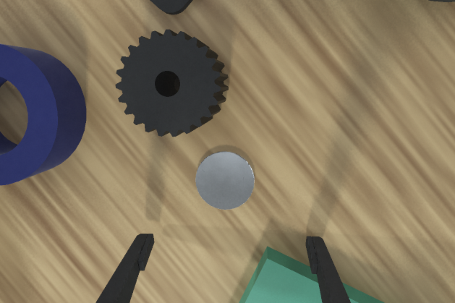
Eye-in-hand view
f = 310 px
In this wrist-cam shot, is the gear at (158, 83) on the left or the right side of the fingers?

Left.

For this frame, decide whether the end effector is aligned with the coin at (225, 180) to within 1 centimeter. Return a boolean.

False

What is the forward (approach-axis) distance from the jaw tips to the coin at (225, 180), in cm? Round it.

Roughly 1 centimeter.

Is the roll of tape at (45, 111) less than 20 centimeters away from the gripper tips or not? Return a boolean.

True

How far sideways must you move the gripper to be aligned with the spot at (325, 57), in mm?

Right: 39 millimeters.

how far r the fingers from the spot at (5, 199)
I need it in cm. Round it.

Roughly 11 centimeters.

